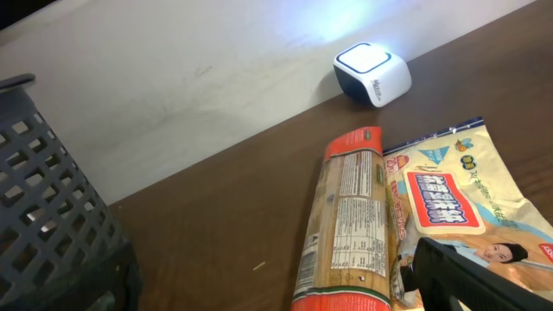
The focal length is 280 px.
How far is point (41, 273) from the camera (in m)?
0.262
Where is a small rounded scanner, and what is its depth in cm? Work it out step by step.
Pixel: (371, 70)
Edges: (342, 88), (402, 59)
Apparent size = sqrt((402 - 342)^2 + (88 - 59)^2) = 67 px
True size ≈ 11.5 cm
Depth = focal length * true size / apparent size = 280 * 11.5 / 67 = 48.1 cm
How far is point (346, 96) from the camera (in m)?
0.585
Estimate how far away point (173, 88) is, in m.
0.542
